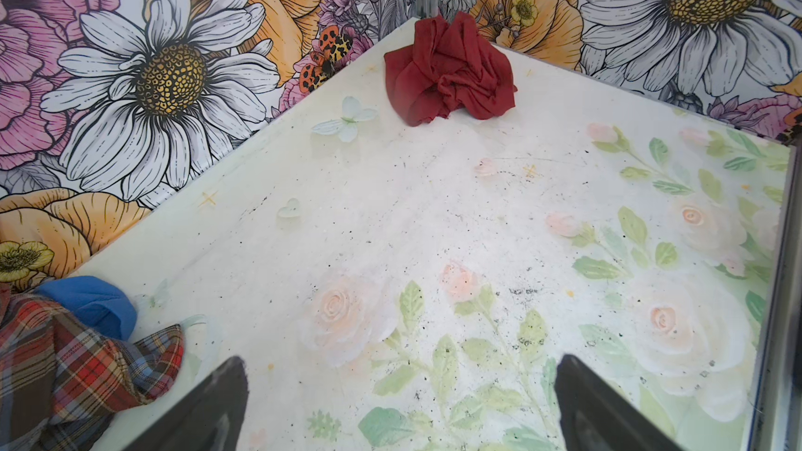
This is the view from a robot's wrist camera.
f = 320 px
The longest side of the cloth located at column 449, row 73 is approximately 21.7 centimetres.
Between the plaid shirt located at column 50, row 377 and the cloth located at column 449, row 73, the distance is 58.9 centimetres.
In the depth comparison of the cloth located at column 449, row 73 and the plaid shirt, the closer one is the plaid shirt.
